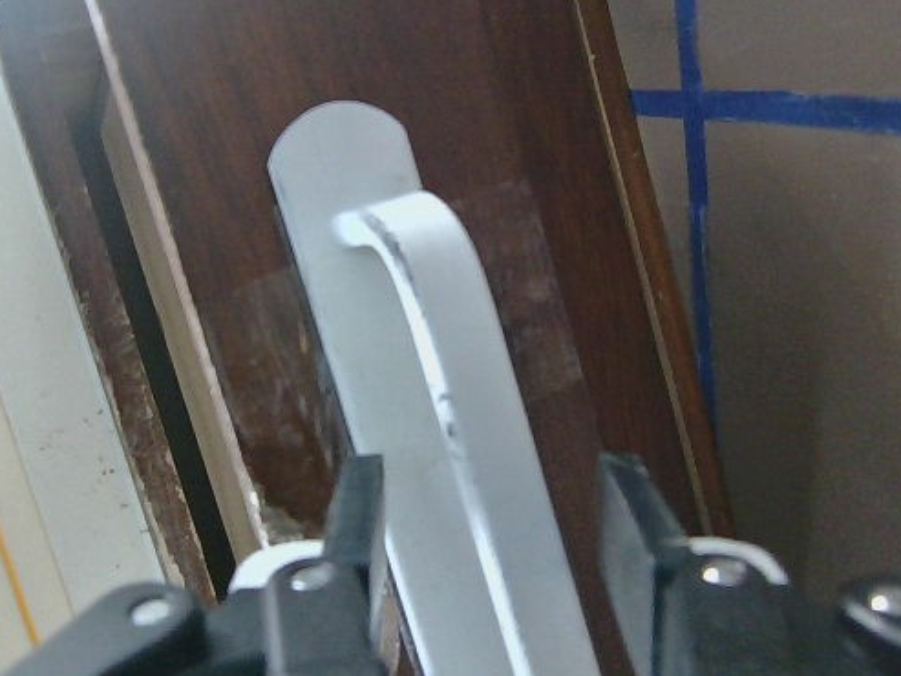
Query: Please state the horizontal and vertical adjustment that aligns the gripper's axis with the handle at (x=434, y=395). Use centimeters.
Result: Left 1.0 centimeters, up 2.3 centimeters.
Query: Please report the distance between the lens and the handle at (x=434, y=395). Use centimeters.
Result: Roughly 14.2 centimeters.
